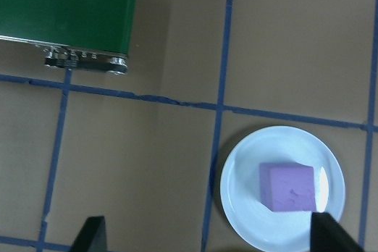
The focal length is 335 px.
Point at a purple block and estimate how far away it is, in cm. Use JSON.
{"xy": [287, 190], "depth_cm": 45.6}
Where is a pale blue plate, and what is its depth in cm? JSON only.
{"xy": [245, 217], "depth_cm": 51.0}
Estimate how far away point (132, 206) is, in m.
0.513
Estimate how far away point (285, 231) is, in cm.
51.0
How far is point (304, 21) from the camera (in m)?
0.541
